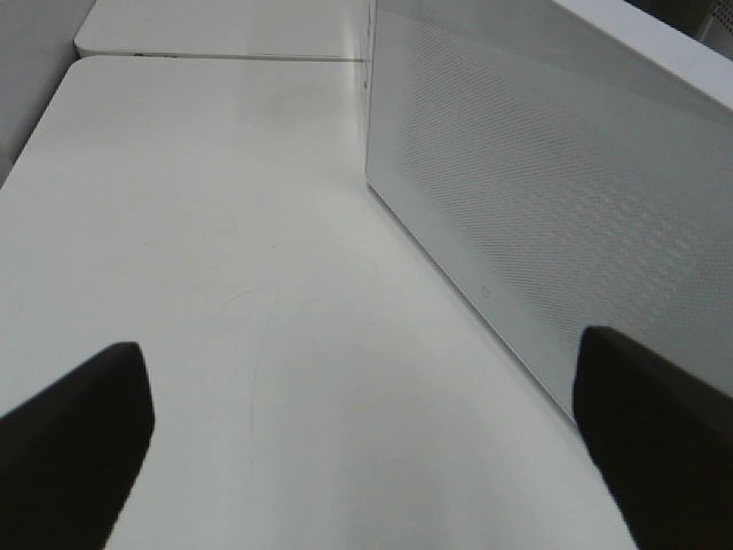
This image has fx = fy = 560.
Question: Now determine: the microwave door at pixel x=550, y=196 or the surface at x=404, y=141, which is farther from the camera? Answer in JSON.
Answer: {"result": "surface at x=404, y=141"}

